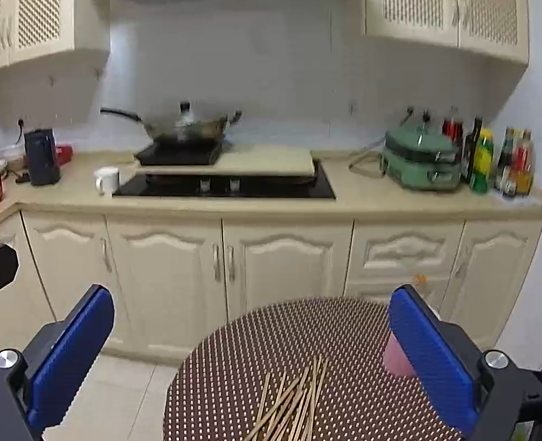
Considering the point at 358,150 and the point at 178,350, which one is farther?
the point at 358,150

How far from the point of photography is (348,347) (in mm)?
611

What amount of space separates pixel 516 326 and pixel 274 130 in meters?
1.396

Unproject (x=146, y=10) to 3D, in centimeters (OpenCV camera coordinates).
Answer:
(-55.0, -93.2, 124.3)

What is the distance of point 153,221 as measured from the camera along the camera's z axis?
103.3 cm

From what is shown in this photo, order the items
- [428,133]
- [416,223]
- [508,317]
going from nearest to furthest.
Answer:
[416,223] < [428,133] < [508,317]

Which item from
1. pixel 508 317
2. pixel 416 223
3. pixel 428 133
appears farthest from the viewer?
pixel 508 317

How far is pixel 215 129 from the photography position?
3.795ft

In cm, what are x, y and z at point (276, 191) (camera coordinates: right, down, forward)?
(1.8, -9.5, 112.5)

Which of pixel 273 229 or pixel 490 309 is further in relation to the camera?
pixel 490 309

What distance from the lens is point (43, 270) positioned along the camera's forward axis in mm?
1147

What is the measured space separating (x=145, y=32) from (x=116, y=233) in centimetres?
91.7

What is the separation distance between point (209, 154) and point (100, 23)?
83.5 centimetres

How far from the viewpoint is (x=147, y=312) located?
1197 millimetres

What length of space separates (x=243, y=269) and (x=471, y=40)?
46.37 inches

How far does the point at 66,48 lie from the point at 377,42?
1293 mm

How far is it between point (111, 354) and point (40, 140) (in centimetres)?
97.7

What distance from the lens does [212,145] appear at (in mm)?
1184

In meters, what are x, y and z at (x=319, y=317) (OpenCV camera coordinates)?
(0.103, 0.204, 0.691)

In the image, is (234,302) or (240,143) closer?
(234,302)

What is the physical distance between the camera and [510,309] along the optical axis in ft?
3.895

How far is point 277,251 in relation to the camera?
1065 millimetres

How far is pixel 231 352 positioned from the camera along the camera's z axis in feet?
1.963
